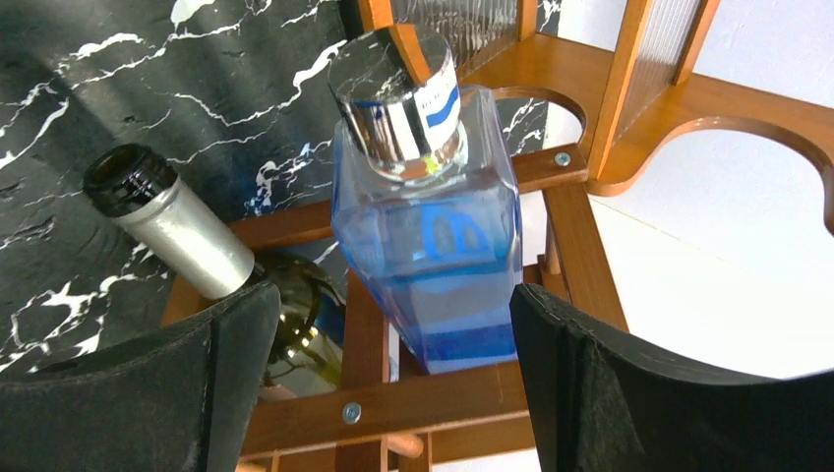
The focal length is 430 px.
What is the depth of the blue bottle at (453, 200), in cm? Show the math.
True span ≈ 6.1 cm
Opposite edges: (332, 204), (520, 198)
Span in the image = √((520 − 332)² + (204 − 198)²) = 188 px
Depth = focal length × true span ÷ span in the image = 430 × 6.1 ÷ 188 = 14.0 cm
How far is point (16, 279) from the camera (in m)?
0.195
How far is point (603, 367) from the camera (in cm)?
7.9
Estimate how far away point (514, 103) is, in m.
0.477
